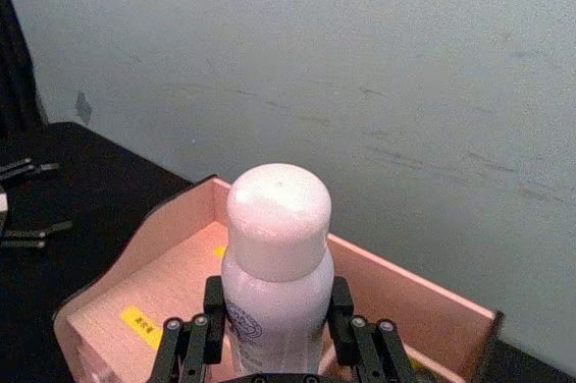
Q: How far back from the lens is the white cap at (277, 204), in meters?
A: That's 0.121 m.
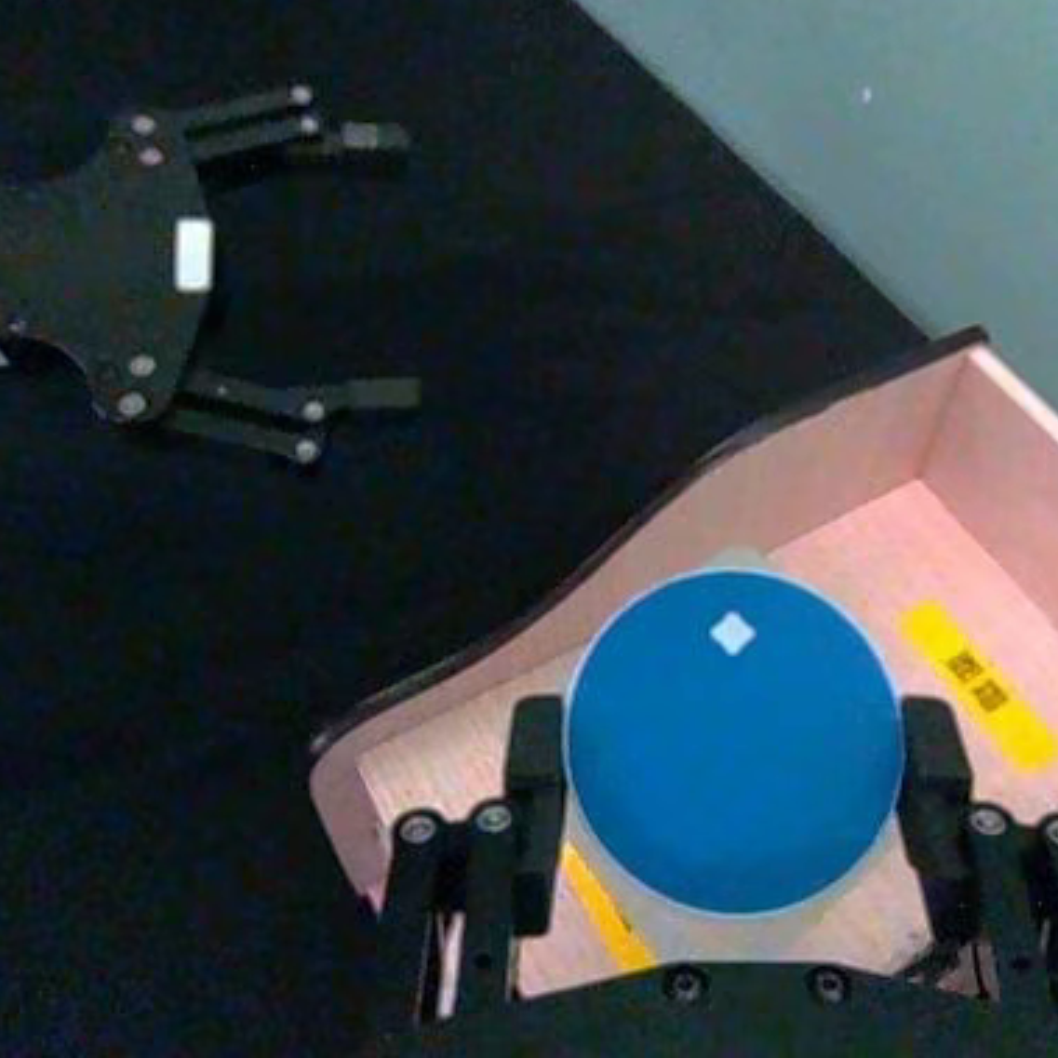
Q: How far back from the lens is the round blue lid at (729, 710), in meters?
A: That's 0.154 m.
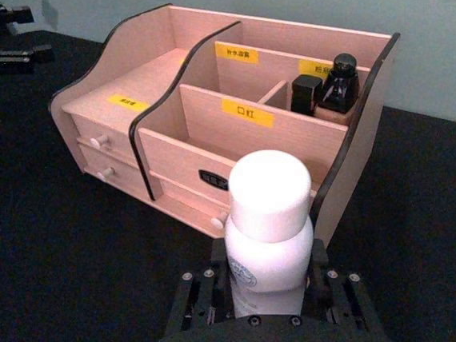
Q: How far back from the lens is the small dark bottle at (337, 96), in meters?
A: That's 0.236 m.
